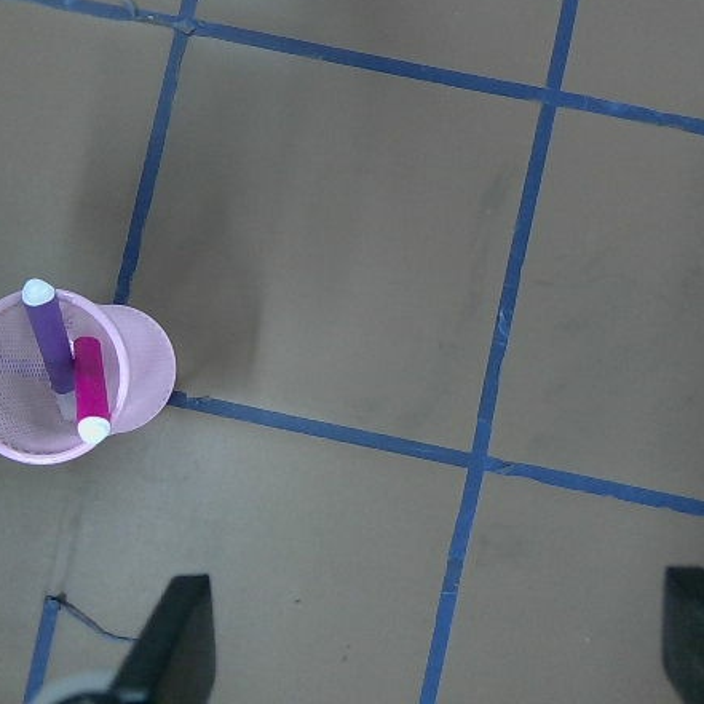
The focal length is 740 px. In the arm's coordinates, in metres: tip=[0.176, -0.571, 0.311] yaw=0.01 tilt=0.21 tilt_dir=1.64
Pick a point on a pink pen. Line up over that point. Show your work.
Pink pen: at (90, 375)
Spot straight below the gripper: (406, 458)
Offset right in the picture ~ -0.166 m
Offset up in the picture ~ 0.054 m
Picture right, in the arm's axes = (cos(yaw), sin(yaw)) = (cos(0.01), sin(0.01)) = (1.000, 0.010)
Picture up, in the arm's axes = (-sin(yaw), cos(yaw)) = (-0.010, 1.000)
Move = offset right * picture right + offset up * picture up = -0.166 * (1.000, 0.010) + 0.054 * (-0.010, 1.000) = (-0.167, 0.052) m
New position = tip + move = (0.176, -0.571) + (-0.167, 0.052) = (0.009, -0.519) m
Distance to move = sqrt((-0.167)**2 + 0.052**2) = 0.175 m
Lined up to begin with (within 0.02 m)? 0.175 >= 0.02, so no
